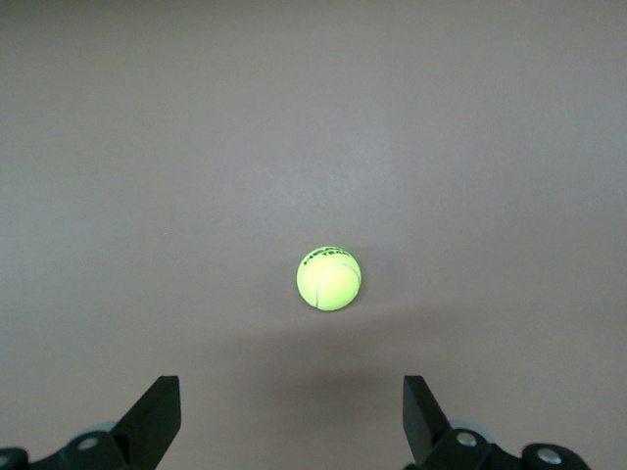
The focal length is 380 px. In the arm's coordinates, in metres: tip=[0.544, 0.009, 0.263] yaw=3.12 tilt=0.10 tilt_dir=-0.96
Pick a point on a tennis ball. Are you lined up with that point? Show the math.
Tennis ball: at (329, 273)
Where the gripper would land: (319, 299)
Error right in the image: about 0.011 m
Error up in the image: about 0.026 m
Image right, in the arm's axes = (cos(yaw), sin(yaw)) = (cos(3.12), sin(3.12)) = (-1.000, 0.022)
Image up, in the arm's axes = (-sin(yaw), cos(yaw)) = (-0.022, -1.000)
Move = error right * image right + error up * image up = 0.011 * (-1.000, 0.022) + 0.026 * (-0.022, -1.000) = (-0.012, -0.026) m
Target = tip + move = (0.544, 0.009) + (-0.012, -0.026) = (0.532, -0.017) m
Distance to move = sqrt((-0.012)^2 + (-0.026)^2) = 0.029 m
Lined up (within 0.02 m)? 0.029 >= 0.02, so no
